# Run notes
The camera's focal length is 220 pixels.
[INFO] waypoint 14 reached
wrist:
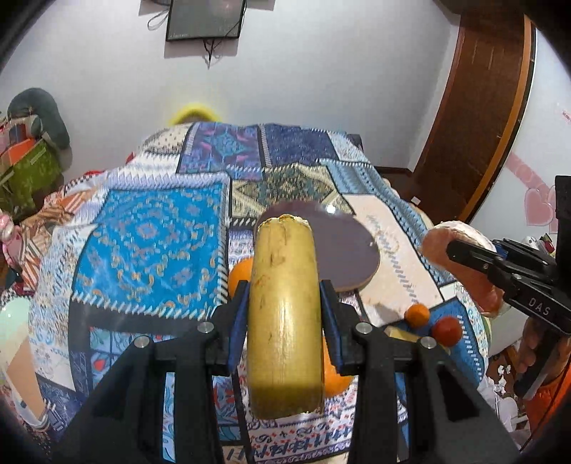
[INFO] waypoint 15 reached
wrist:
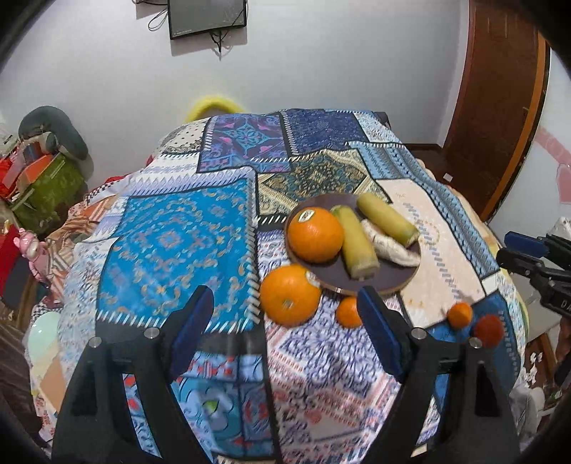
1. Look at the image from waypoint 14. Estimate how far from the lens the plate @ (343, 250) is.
Depth: 33.4 cm.
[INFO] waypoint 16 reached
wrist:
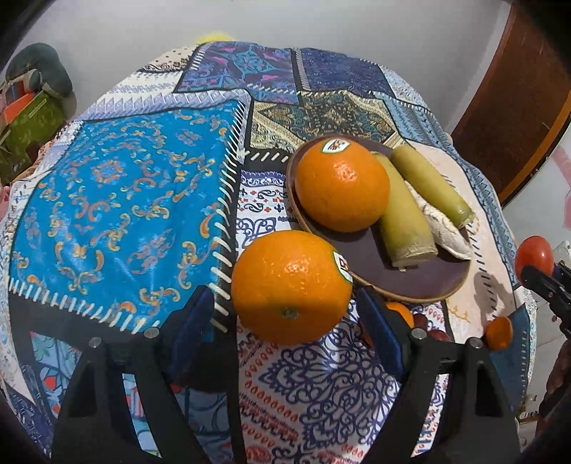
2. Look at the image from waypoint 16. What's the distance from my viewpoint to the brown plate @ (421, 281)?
Its depth is about 13.9 cm.
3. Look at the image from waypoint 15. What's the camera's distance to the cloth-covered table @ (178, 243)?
Its depth is about 27.8 cm.
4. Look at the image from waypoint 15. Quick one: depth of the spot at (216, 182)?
Roughly 38.7 cm from the viewpoint.
